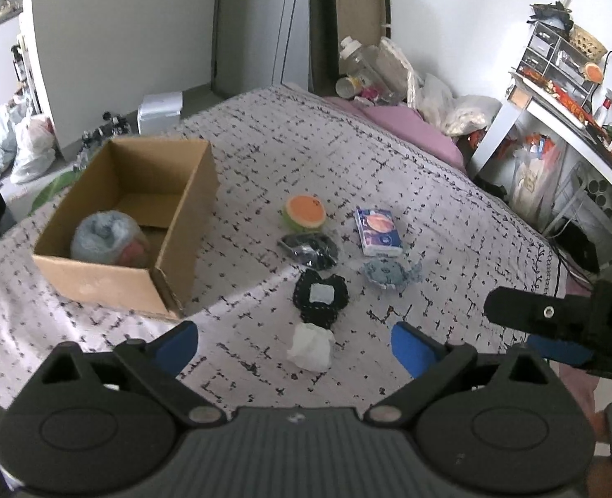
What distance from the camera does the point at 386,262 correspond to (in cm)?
36.4

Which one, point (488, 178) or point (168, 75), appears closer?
point (488, 178)

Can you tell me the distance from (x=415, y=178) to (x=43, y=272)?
573mm

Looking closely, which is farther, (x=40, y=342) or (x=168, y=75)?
(x=168, y=75)

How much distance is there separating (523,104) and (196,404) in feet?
2.13

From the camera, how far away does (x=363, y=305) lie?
0.34 meters

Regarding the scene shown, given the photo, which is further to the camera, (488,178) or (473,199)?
(488,178)

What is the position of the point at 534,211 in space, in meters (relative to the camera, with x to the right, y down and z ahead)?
(0.696, -0.115, 0.740)

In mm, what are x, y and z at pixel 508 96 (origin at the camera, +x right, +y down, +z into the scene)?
(388, -288, 438)

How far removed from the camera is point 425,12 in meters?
0.75

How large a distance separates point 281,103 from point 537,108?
1.736 feet

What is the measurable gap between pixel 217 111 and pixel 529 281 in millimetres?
656

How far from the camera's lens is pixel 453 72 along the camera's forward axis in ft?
2.70

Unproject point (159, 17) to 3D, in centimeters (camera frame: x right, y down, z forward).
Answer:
(-66.3, -107.4, 100.0)

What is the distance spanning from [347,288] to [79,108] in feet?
4.57

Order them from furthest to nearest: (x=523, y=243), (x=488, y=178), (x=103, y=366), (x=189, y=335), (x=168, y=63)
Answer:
(x=168, y=63)
(x=488, y=178)
(x=523, y=243)
(x=189, y=335)
(x=103, y=366)

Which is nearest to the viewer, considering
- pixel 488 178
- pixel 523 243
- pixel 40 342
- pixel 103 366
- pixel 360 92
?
pixel 103 366

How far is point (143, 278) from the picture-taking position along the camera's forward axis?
23.0 centimetres

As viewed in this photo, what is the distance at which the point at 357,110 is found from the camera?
2.216 ft

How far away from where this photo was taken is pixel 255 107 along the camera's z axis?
58.2 centimetres

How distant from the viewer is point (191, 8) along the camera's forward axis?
1.09 metres

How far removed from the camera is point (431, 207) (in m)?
0.47

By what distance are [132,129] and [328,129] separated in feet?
3.50
